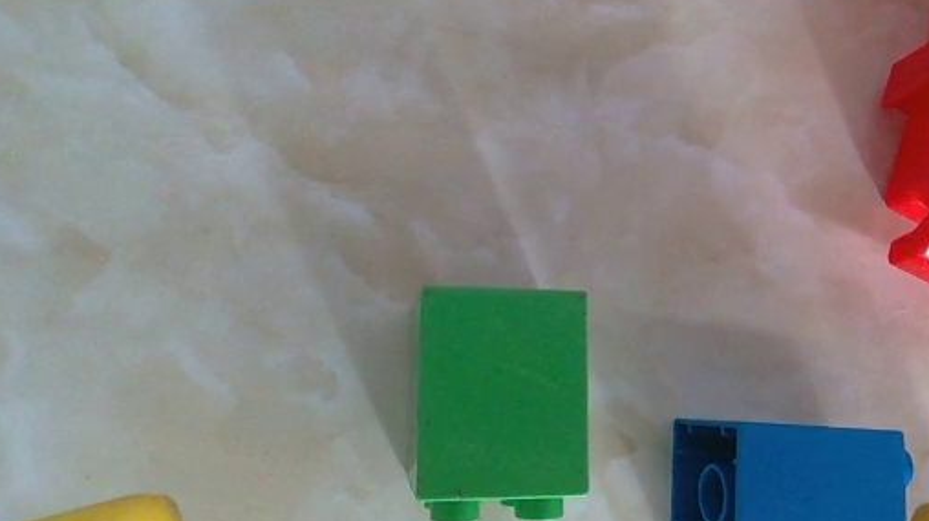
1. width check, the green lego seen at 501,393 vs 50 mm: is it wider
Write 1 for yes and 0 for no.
0
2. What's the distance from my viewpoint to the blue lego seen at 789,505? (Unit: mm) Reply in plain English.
I'd say 140 mm.
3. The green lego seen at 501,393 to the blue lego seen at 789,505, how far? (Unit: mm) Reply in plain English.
The distance is about 61 mm.
